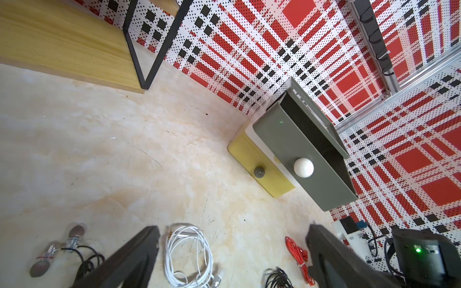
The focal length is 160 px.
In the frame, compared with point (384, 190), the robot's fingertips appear lower.
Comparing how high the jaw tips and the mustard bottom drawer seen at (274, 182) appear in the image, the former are lower.
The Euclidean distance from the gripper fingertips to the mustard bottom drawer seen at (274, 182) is 36.3 centimeters.
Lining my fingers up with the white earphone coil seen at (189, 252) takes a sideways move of 6.5 centimeters left.
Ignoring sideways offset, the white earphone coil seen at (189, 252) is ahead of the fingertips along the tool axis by 8.5 centimeters.
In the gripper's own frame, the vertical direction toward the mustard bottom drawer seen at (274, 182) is down.
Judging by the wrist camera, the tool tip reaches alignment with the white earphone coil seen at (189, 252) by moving down.
